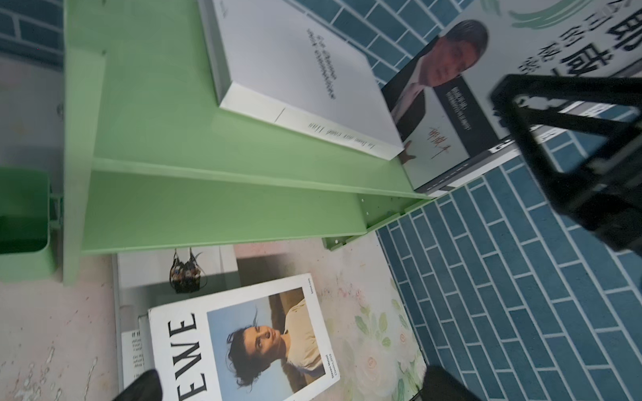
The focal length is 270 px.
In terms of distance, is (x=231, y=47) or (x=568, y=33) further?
(x=568, y=33)

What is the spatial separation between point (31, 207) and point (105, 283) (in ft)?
0.397

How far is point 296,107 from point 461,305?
2.398 feet

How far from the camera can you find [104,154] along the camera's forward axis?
0.148 meters

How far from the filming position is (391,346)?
0.674 metres

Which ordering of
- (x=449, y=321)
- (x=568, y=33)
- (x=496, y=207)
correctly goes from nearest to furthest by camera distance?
(x=568, y=33)
(x=496, y=207)
(x=449, y=321)

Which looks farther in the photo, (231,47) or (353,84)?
(353,84)

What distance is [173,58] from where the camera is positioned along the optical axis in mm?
220

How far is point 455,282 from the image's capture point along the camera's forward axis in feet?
2.518

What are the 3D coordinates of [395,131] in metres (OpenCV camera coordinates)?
(0.101, -0.087, 0.397)

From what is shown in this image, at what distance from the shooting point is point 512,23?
348 millimetres

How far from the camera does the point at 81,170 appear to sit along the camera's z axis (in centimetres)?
14.4

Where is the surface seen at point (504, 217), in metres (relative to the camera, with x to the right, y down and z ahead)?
(0.437, 0.043, 0.700)

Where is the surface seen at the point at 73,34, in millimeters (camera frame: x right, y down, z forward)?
(-92, -58, 95)

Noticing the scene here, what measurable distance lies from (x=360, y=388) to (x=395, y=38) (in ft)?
2.393

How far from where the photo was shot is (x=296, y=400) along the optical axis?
0.364 metres

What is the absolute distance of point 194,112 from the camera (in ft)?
0.683

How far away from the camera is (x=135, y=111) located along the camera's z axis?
17.4 centimetres

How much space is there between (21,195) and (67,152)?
24.6cm

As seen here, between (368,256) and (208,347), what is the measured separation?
0.541 m

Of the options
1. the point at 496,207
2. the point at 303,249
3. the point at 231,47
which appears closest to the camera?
the point at 231,47

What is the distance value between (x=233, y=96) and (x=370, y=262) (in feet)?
2.096

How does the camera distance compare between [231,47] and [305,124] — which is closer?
[231,47]
